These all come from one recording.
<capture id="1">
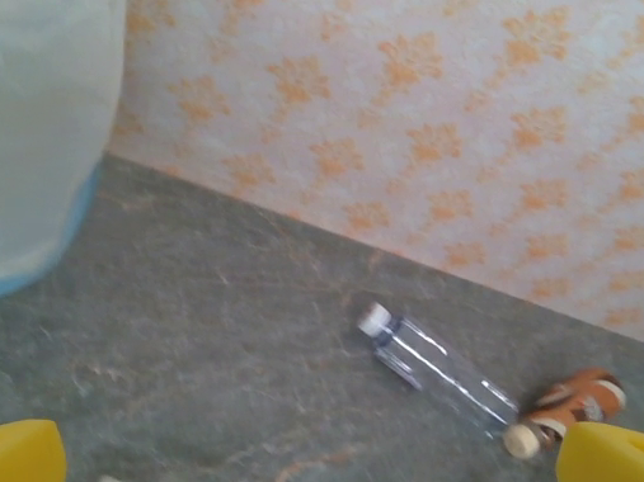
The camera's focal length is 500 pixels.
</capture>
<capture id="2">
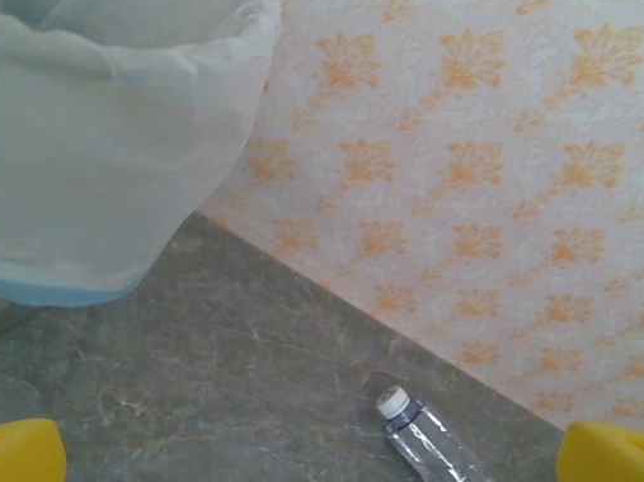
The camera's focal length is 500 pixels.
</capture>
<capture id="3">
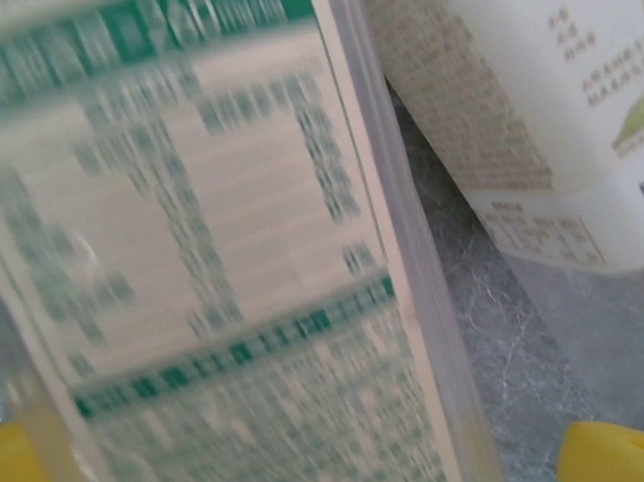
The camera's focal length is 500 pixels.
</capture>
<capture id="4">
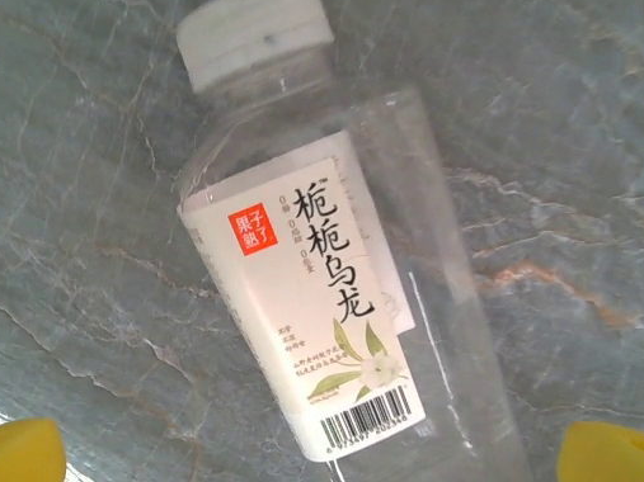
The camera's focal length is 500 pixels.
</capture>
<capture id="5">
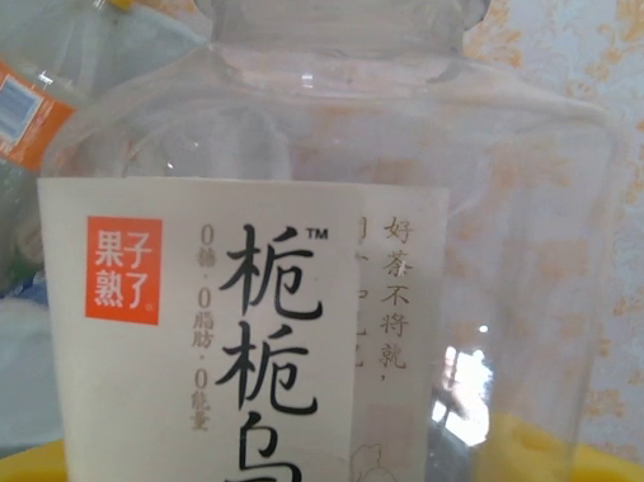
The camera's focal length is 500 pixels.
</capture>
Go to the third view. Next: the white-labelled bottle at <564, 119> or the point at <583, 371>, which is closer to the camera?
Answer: The white-labelled bottle at <564, 119>.
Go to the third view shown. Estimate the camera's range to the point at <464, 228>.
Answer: Roughly 13.0 cm.
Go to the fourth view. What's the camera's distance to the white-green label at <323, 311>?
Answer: Roughly 13.0 cm.
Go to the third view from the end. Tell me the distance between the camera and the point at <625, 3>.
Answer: Roughly 7.7 cm.
